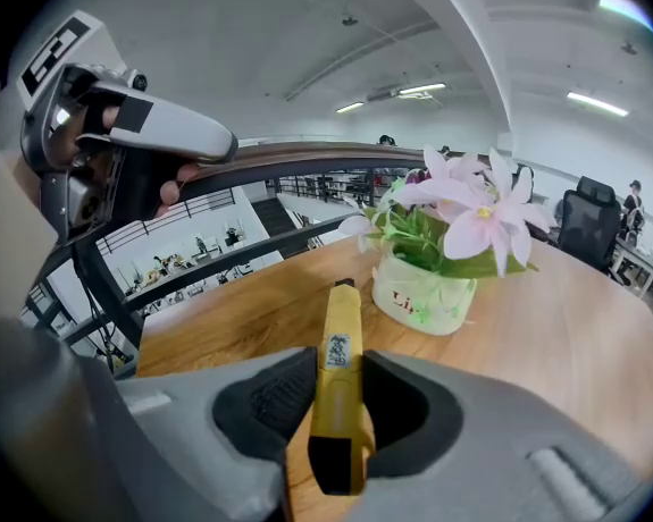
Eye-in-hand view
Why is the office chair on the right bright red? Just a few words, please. It's black, not red.
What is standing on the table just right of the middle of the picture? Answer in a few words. A potted plant with flowers
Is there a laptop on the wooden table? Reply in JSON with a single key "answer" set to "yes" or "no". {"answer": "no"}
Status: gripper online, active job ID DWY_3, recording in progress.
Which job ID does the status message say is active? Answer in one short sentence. The active job ID is DWY_3.
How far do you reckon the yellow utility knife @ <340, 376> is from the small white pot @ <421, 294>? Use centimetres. 11.8 cm
